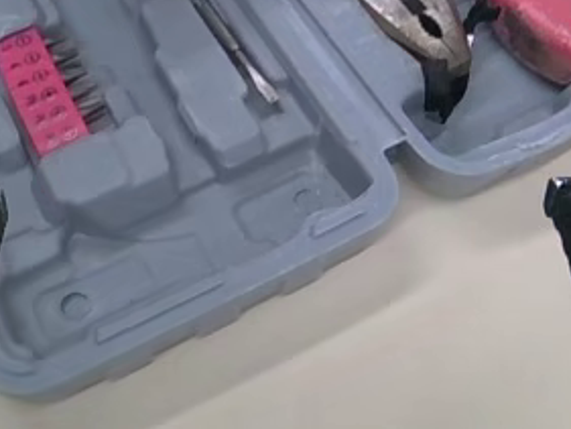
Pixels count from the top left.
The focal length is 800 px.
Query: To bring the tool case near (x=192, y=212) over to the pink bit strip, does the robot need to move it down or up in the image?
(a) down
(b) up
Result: (b)
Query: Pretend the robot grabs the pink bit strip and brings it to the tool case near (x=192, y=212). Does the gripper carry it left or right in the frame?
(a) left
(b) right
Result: (b)
